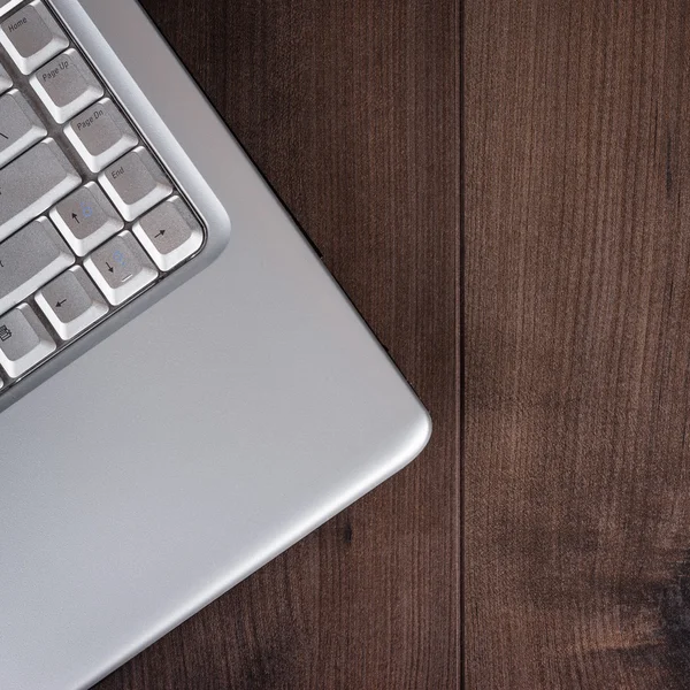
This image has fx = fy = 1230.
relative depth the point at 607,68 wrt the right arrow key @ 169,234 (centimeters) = 6.4
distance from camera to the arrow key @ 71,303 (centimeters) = 38.1
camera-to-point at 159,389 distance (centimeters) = 39.0
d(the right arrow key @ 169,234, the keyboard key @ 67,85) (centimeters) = 5.5
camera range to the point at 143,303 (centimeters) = 38.9
